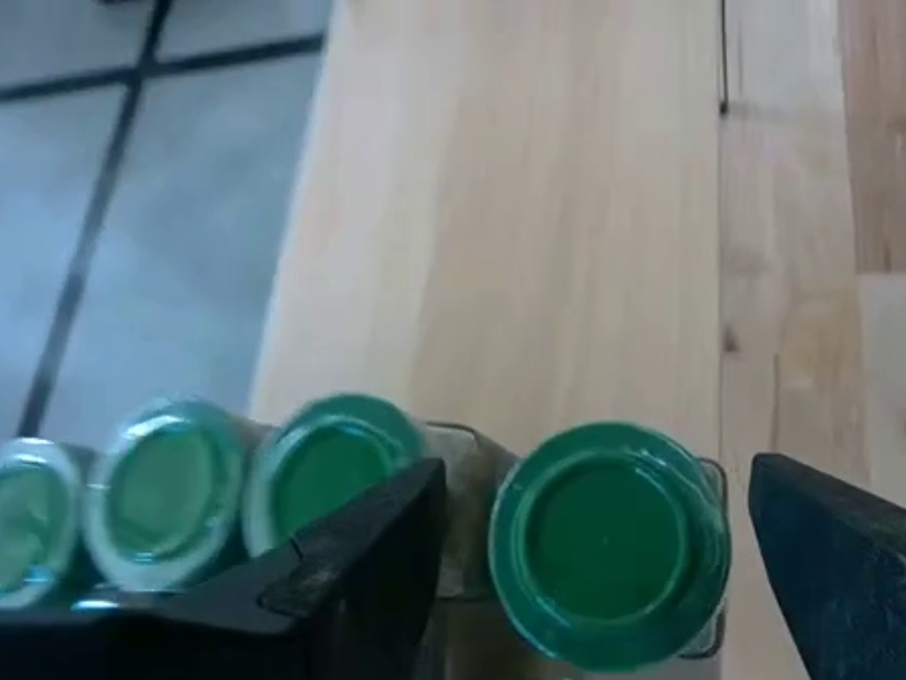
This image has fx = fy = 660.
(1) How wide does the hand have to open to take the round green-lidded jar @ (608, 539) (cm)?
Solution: 4.3 cm or so.
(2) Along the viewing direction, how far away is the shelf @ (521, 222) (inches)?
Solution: Approximately 10.5 in.
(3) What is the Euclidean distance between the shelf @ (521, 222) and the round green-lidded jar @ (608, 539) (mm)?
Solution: About 178 mm.
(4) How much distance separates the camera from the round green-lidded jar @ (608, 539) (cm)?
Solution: It's 11.3 cm away.
